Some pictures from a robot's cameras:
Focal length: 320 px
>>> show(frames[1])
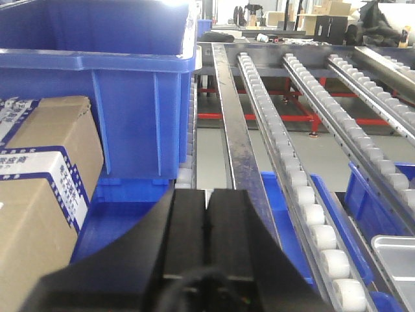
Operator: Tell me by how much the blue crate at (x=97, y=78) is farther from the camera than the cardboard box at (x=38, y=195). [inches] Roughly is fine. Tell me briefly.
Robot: Estimated 3 in.
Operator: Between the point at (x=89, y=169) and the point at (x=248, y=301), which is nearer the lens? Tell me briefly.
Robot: The point at (x=248, y=301), by the look of it.
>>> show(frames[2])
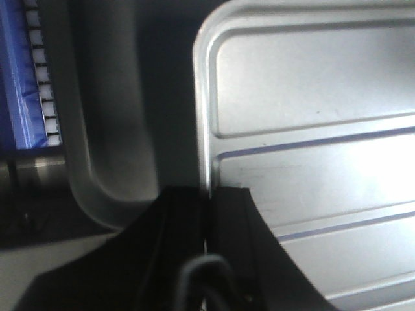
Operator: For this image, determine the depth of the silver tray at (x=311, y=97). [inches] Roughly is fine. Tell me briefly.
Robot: About 5 in.
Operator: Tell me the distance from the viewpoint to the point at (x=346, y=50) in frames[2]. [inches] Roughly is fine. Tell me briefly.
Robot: About 5 in.
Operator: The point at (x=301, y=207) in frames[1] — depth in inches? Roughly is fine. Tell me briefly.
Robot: 16 in or so.
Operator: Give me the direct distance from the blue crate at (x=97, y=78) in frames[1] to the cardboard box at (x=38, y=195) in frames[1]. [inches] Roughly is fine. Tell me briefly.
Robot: 6 in
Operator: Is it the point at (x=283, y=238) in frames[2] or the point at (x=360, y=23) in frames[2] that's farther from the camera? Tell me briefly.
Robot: The point at (x=283, y=238) in frames[2].
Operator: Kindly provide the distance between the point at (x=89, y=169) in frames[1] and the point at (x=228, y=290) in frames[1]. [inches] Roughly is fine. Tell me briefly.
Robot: About 12 in, straight-line.
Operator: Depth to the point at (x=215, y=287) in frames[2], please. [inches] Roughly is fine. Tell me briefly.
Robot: It's about 3 in away.
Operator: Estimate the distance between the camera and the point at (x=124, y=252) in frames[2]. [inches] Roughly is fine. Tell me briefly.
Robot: 3 in or so.
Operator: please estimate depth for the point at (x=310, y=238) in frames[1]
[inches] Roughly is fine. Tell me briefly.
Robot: The point at (x=310, y=238) in frames[1] sits about 15 in away.
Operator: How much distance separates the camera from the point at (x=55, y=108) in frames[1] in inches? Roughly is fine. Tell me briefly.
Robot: That's 13 in.
